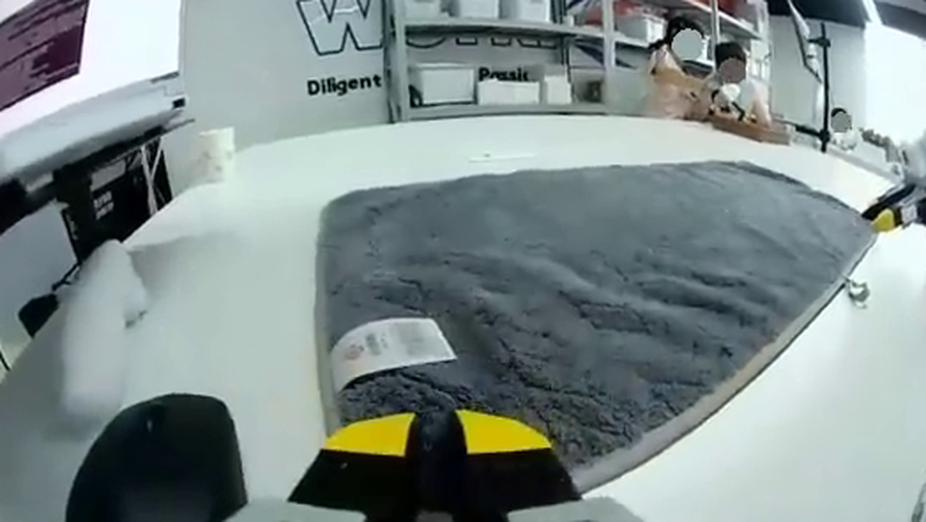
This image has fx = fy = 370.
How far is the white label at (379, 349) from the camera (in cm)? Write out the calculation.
True size ~ 5.1 cm
Edges: (331, 362), (442, 333)
Size in pixels = sqrt((442 - 331)**2 + (362 - 333)**2) = 115 px
Distance = focal length * true size / size in pixels = 370 * 5.1 / 115 = 16.4 cm
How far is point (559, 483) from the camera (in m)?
0.070
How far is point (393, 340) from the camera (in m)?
0.162
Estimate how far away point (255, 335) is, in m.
0.175
